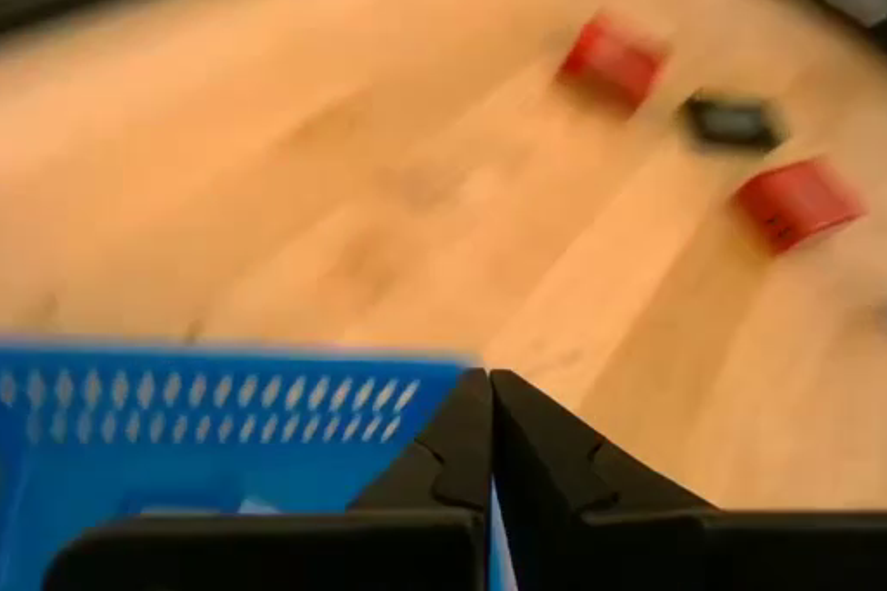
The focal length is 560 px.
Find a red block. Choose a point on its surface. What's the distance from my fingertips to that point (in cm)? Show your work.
Where the fingertips would meet: pixel (484, 388), depth ≈ 11.0 cm
Red block: pixel (796, 200), depth ≈ 31.4 cm
Forward = object depth - fingertip depth = 31.4 - 11.0 = 20.4 cm
Right of the fingertips ≈ 19.5 cm
Down from the fingertips ≈ -7.0 cm
Total distance = √(forward² + right² + down²) = √(20.4² + 19.5² + (-7.0)²) = 29.1 cm
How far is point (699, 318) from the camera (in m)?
0.29
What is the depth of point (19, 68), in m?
0.26
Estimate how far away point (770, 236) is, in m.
0.32
